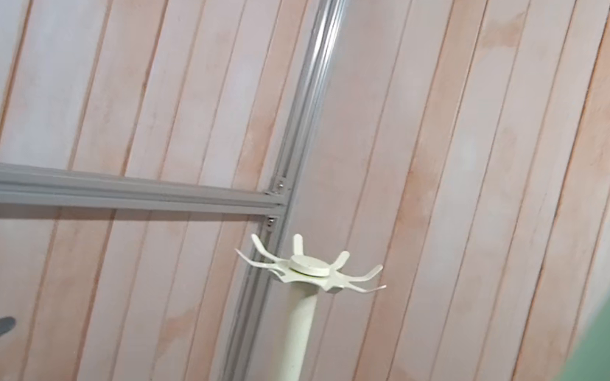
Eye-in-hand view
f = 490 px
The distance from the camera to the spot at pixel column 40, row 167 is 55.6 centimeters.
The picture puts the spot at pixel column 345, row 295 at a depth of 83.1 centimeters.
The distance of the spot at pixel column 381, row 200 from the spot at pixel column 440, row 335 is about 22.3 centimeters.
